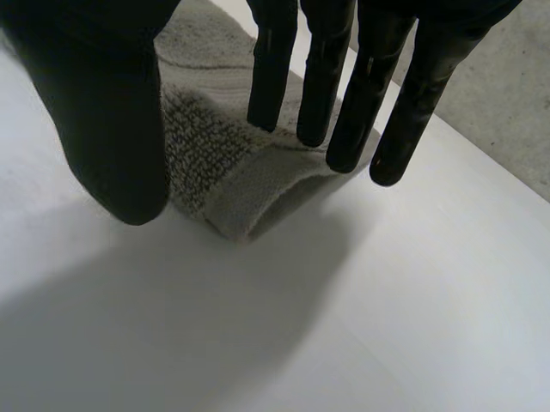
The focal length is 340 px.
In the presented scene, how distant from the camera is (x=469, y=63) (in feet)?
1.688
